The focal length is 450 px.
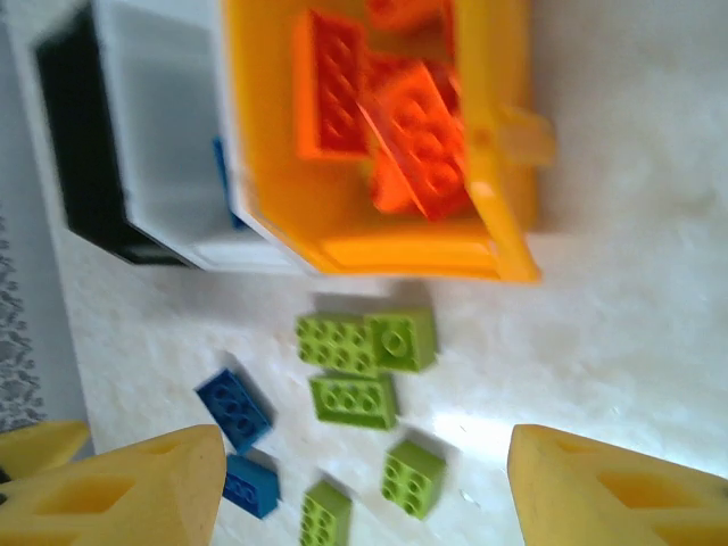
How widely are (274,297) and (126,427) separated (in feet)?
1.249

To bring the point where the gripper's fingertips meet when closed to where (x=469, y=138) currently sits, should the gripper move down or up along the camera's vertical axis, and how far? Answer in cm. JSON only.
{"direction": "up", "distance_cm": 7.9}

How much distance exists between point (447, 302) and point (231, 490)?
0.279 meters

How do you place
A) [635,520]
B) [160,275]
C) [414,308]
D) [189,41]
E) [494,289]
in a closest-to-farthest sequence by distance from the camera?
[635,520], [494,289], [414,308], [189,41], [160,275]

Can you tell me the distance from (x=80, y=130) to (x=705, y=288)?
42.8 cm

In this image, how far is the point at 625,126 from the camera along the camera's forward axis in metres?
0.179

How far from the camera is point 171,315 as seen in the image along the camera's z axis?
0.442 metres

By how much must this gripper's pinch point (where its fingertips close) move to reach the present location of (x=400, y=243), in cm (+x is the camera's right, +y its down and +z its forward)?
(1.6, -5.1, 11.0)

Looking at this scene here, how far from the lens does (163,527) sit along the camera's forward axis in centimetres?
6.7

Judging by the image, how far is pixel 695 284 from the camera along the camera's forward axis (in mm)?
174

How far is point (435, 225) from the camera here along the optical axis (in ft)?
0.671

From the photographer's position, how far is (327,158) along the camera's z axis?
22.7 centimetres

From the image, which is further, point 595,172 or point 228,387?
point 228,387

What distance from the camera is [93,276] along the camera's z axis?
1.803ft

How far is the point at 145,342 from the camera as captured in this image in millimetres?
491

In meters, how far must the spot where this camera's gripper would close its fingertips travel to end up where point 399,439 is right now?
0.204

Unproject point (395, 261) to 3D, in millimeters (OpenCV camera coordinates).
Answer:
(15, -8, 216)

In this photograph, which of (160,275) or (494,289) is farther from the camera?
(160,275)

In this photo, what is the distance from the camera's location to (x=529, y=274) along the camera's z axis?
0.177 meters

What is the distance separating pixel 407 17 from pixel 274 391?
0.910 ft

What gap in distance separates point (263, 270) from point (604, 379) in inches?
7.90

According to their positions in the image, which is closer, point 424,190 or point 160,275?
point 424,190

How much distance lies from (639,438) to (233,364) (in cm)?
30.4

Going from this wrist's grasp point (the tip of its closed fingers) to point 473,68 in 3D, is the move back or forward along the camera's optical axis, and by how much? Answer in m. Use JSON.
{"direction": "forward", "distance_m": 0.042}

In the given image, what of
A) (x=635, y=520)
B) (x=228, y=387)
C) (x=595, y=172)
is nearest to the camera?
(x=635, y=520)

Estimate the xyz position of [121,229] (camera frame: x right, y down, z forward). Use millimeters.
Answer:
(-211, -42, 387)

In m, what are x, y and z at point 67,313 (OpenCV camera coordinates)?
(-0.423, 0.051, 0.633)
